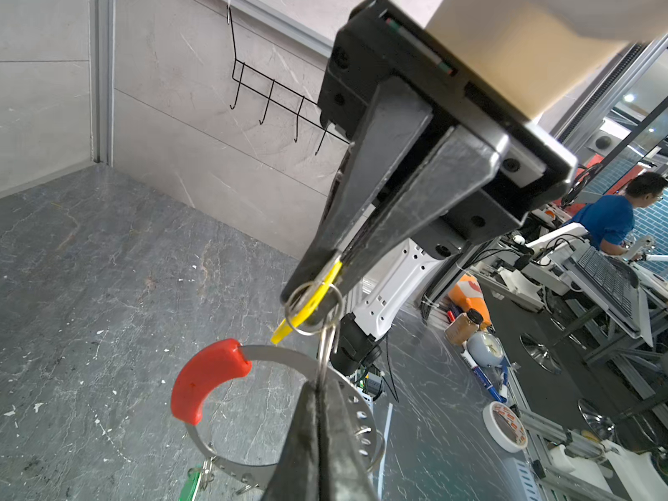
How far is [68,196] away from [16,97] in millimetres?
191

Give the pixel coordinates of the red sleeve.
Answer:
(206, 377)

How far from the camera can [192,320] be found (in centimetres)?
52.8

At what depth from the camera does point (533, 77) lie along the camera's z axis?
3.55 inches

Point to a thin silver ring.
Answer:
(289, 314)

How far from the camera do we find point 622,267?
2.499 ft

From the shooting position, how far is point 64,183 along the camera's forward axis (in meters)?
0.618

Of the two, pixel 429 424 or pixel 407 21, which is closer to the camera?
pixel 407 21

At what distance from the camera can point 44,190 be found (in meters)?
0.579

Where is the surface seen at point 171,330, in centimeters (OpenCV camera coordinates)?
(-29.5, 13.3, 49.8)

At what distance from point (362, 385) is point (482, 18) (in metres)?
0.603

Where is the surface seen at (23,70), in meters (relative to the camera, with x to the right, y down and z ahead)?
(-0.600, -0.324, 0.495)

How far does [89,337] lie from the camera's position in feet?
1.411

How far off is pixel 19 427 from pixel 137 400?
0.120 meters

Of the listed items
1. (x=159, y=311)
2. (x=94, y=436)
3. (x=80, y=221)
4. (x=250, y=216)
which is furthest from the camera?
(x=250, y=216)

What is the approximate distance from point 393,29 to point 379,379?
62.4 centimetres

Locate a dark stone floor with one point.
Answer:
[51, 282]

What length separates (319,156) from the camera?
0.703 meters

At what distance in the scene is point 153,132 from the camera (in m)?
0.725

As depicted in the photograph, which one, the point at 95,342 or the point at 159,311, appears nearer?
the point at 95,342
